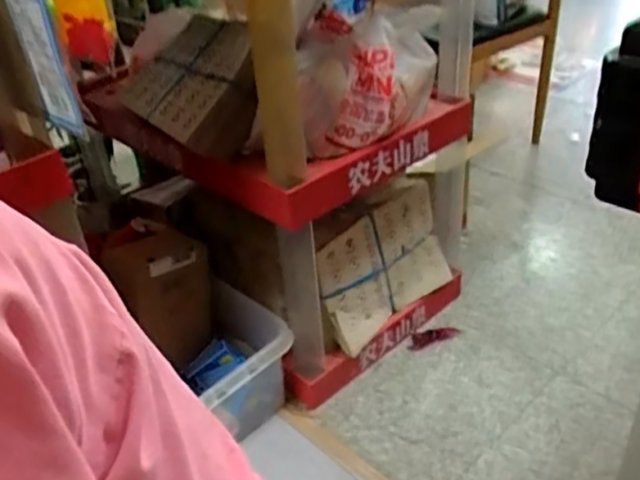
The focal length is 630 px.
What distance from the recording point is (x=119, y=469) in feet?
0.766

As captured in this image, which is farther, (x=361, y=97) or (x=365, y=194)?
(x=365, y=194)

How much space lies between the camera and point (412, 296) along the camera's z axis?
1.338 meters

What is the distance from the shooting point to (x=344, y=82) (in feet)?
3.197

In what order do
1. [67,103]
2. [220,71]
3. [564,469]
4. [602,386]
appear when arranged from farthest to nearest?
1. [602,386]
2. [564,469]
3. [220,71]
4. [67,103]

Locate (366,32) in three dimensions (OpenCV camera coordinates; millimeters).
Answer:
(72, -322, 981)

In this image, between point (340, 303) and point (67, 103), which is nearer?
point (67, 103)

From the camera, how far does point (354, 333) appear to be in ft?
4.051

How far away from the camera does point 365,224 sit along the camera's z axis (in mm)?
1216

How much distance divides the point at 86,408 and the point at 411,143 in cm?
95.9

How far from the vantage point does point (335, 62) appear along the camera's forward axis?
3.198 feet

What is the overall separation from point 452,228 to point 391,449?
48.3 centimetres

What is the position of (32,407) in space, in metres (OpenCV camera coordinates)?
(-0.083, 0.048, 0.182)

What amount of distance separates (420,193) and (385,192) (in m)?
0.075

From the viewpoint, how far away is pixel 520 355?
1314 mm

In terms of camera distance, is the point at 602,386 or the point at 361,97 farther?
the point at 602,386

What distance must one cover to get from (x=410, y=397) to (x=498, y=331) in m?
0.284

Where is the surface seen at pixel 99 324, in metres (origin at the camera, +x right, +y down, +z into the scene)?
(-0.083, 0.032, 0.239)

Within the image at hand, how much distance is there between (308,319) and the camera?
44.31 inches

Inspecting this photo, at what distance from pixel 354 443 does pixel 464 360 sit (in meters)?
0.316

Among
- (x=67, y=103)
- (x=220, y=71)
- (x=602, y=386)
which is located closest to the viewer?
(x=67, y=103)

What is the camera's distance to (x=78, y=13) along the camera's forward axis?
0.659 m

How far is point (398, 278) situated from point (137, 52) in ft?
2.242
